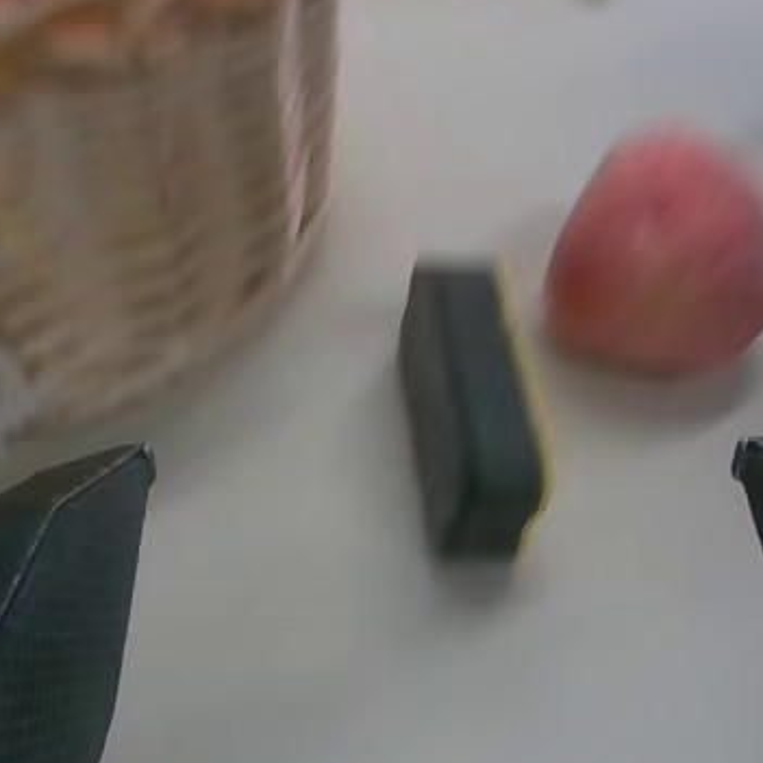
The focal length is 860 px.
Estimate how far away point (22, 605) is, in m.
0.07
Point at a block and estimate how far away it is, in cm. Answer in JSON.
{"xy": [470, 409], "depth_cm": 18.7}
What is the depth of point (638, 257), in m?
0.21
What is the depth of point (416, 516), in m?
0.21
